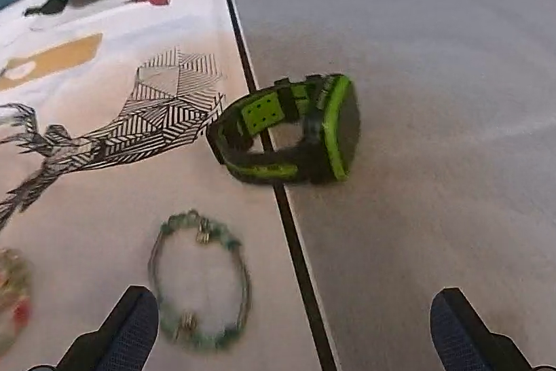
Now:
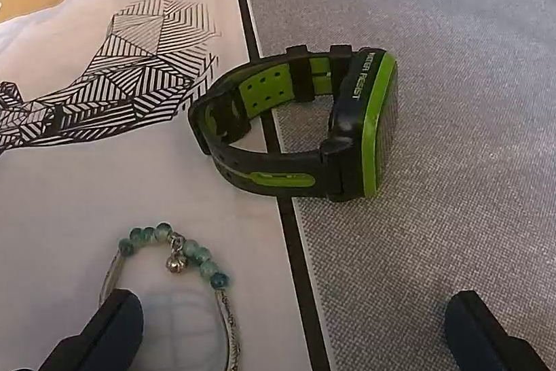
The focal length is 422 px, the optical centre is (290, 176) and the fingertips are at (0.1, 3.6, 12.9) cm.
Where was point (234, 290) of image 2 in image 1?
[245, 251]
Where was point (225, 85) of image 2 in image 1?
[231, 110]
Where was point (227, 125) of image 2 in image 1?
[235, 140]
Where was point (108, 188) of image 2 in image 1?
[148, 193]
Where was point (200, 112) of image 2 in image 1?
[214, 132]
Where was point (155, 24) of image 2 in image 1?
[173, 73]
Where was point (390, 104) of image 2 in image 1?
[348, 111]
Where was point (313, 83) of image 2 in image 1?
[297, 105]
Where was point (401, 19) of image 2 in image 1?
[370, 48]
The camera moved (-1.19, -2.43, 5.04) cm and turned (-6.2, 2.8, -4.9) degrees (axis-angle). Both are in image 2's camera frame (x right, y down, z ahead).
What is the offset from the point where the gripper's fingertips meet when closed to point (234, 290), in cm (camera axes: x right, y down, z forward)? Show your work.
Match in image 1: (245, 251)
Lens distortion: small
Without the rotation = (245, 251) rotated by (6.2, -2.8, 4.9) degrees = (220, 200)
Disparity in y = 200 - 290 = -90 px
Pixels from centre = 200 - 176 = 24 px
Depth = (focal length * move down - pixels from centre * move ahead) / disparity = (422 * (-2.43) - 24 * 5.04) / (-90) = (-1025.46 - 120.96) / (-90) = -1146.42 / (-90) = 12.7 cm
Right of the camera ≈ -1.8 cm
Down from the camera ≈ 3.6 cm
From the fingertips = (right, down, depth) - fingertips = (-1.8, 3.6, 12.7) - (0.1, 3.6, 12.9) = (-1.9, 0.0, -0.2) cm
Between the fingers? yes
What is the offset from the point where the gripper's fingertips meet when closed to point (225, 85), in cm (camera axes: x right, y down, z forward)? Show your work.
Match in image 1: (231, 110)
Lens distortion: small
Without the rotation = (231, 110) rotated by (6.2, -2.8, 4.9) degrees = (216, 56)
Disparity in y = 56 - 85 = -29 px
Pixels from centre = 56 - 176 = -120 px
Depth = (focal length * move down - pixels from centre * move ahead) / disparity = (422 * (-2.43) - (-120) * 5.04) / (-29) = (-1025.46 - (-604.8)) / (-29) = -420.66 / (-29) = 14.5 cm
Right of the camera = (x - centre x) * depth / focal length = (225 - 290) * 14.5 / 422 = -2.2 cm
Down from the camera = (y - centre y) * depth / focal length = (85 - 176) * 14.5 / 422 = -3.1 cm
From the fingertips = (right, down, depth) - fingertips = (-2.2, -3.1, 14.5) - (0.1, 3.6, 12.9) = (-2.3, -6.7, 1.6) cm
Between the fingers? no
